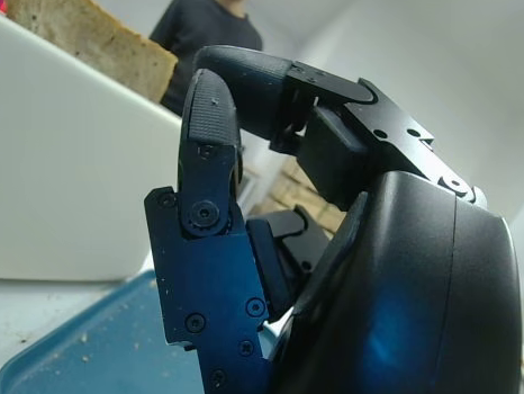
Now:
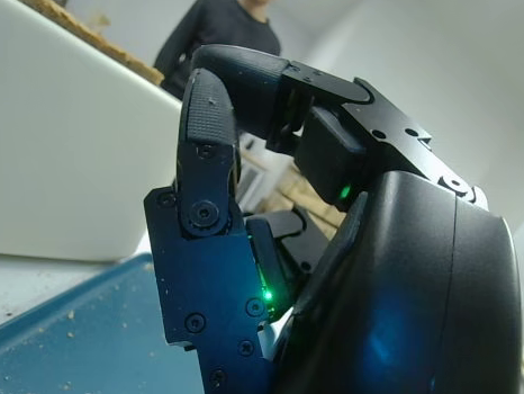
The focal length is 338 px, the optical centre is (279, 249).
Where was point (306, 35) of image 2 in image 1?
[294, 42]
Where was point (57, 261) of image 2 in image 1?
[65, 283]
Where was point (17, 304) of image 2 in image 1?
[30, 330]
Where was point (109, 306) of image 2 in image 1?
[120, 327]
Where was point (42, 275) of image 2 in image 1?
[51, 298]
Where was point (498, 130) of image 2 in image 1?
[485, 130]
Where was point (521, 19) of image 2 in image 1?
[504, 22]
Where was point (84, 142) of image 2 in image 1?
[92, 165]
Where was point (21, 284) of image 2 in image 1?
[33, 308]
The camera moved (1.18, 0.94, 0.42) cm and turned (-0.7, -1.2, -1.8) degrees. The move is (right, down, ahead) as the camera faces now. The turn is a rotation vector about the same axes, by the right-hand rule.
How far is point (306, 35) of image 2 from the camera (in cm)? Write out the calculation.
Same point in image 1: (294, 42)
Lens distortion: small
Corrected for the turn = (294, 42) rotated by (0.7, 1.2, 1.8) degrees = (308, 37)
Parallax in x = 308 - 306 = 2 px, too small to triangulate
Estimated depth ≈ 291.5 cm
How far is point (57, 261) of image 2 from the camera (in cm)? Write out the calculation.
Same point in image 1: (65, 283)
Lens distortion: small
Corrected for the turn = (65, 283) rotated by (0.7, 1.2, 1.8) degrees = (74, 272)
Parallax in x = 74 - 57 = 17 px
Pixels from centre = 74 - 279 = -205 px
Depth = (focal length × move right - pixels from centre × move ahead) / parallax = (338 × 1.18 - (-205) × 0.42) / 17 = (398.84 - (-86.1)) / 17 = 484.94 / 17 = 28.5 cm
